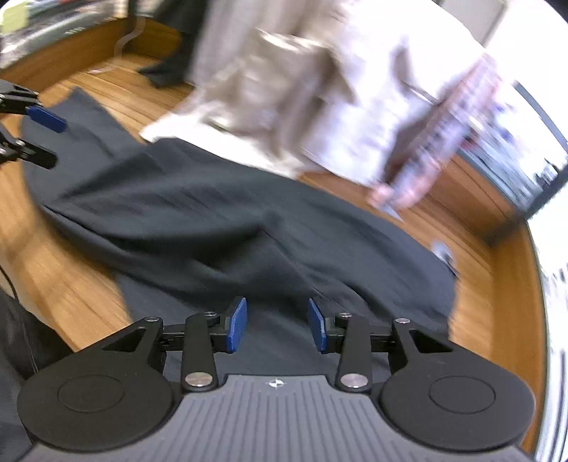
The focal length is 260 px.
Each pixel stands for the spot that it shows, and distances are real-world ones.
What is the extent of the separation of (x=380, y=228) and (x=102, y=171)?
16.79 inches

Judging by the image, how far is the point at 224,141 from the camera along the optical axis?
1.442ft

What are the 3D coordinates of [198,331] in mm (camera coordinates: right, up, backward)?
(-28, -30, -87)

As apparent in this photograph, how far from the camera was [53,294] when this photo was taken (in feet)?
0.78

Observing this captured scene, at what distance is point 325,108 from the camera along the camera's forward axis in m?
0.38

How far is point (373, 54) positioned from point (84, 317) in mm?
493

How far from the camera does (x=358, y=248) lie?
0.39 metres

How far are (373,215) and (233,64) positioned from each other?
35.3cm

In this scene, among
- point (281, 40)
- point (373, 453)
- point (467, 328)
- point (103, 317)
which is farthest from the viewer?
point (467, 328)

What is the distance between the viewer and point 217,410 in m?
0.05

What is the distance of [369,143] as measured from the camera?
0.43 m

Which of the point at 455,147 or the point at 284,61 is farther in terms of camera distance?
the point at 455,147

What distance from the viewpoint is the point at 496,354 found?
33.6 cm

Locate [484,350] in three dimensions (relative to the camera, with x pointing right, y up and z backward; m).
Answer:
(0.372, -0.195, -0.365)

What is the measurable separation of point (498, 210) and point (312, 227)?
1.405ft

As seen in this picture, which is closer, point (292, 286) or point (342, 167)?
point (292, 286)

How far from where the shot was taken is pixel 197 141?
425 mm

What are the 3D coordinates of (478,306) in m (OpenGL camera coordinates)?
(0.382, -0.120, -0.414)

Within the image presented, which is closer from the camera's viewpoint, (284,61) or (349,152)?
(284,61)

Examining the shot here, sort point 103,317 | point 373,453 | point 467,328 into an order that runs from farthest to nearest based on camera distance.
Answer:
point 467,328 > point 103,317 > point 373,453

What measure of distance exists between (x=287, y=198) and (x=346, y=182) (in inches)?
5.44

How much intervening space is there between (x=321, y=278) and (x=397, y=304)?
0.12 meters

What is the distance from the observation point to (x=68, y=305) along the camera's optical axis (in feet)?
0.79
